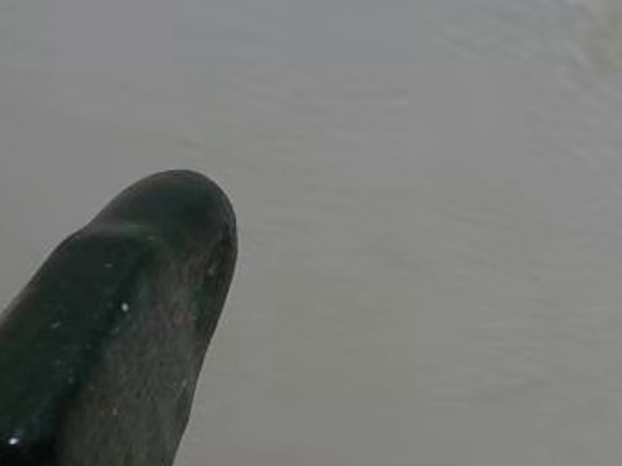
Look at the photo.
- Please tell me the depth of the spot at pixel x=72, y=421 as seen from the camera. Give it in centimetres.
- 6.4 cm, roughly.
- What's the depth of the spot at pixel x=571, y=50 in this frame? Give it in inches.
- I'd estimate 9.1 in.
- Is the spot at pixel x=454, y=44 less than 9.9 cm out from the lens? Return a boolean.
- False
